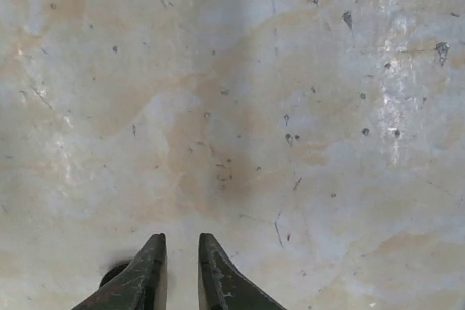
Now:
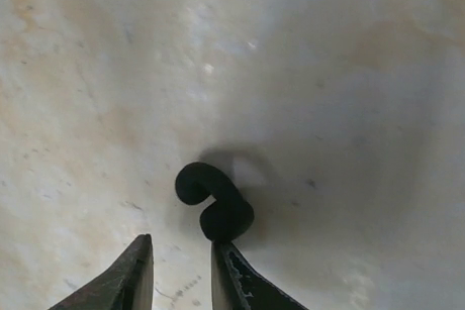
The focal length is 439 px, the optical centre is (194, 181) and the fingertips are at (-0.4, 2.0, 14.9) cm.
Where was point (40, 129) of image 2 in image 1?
out of view
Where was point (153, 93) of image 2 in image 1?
[27, 241]
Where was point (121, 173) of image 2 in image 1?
[8, 294]
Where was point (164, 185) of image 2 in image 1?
[43, 299]
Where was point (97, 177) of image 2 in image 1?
out of view
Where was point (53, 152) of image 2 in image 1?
out of view
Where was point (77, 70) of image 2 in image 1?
out of view
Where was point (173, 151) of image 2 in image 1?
[47, 276]
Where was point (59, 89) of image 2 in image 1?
out of view
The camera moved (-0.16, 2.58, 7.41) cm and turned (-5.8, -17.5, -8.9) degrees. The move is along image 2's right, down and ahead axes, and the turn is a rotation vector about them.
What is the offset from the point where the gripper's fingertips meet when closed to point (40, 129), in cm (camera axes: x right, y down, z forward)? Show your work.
In image 1: out of view, so can't triangulate
Estimated depth ≈ 16.8 cm
Right of the camera = (x − centre x) × depth / focal length = (40 − 194) × 16.8 / 439 = -5.9 cm
Down from the camera = (y − centre y) × depth / focal length = (129 − 181) × 16.8 / 439 = -2.0 cm
From the fingertips = (right, down, depth) − fingertips = (-5.9, -2.0, 16.8) − (-0.4, 2.0, 14.9) = (-5.5, -4.0, 1.9) cm
Between the fingers? no
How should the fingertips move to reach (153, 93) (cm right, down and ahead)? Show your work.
In image 1: (27, 241)
Lens distortion: small
Corrected for the turn = (27, 241) rotated by (5.8, 17.5, 8.9) degrees = (165, 179)
Disparity in y = 179 − 93 = 86 px
Pixels from centre = 179 − 181 = -2 px
Depth = (focal length × move down − pixels from centre × move ahead) / disparity = (439 × 2.58 − (-2) × 7.41) / 86 = (1132.62 − (-14.82)) / 86 = 1147.44 / 86 = 13.3 cm
Right of the camera = (x − centre x) × depth / focal length = (153 − 194) × 13.3 / 439 = -1.2 cm
Down from the camera = (y − centre y) × depth / focal length = (93 − 181) × 13.3 / 439 = -2.7 cm
From the fingertips = (right, down, depth) − fingertips = (-1.2, -2.7, 13.3) − (-0.4, 2.0, 14.9) = (-0.8, -4.7, -1.6) cm
Between the fingers? no
